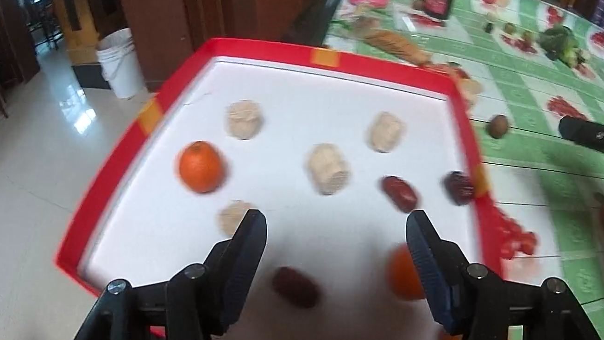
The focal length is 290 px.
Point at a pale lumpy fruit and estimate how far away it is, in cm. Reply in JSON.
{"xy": [245, 120], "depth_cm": 20.1}
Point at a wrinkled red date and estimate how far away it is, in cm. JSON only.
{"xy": [402, 194], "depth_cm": 18.1}
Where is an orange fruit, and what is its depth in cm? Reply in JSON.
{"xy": [201, 164], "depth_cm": 16.1}
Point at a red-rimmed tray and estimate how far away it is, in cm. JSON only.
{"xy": [139, 225], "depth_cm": 15.0}
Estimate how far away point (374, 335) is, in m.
0.128
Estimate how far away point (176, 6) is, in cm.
109.8
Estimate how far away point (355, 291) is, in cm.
14.5
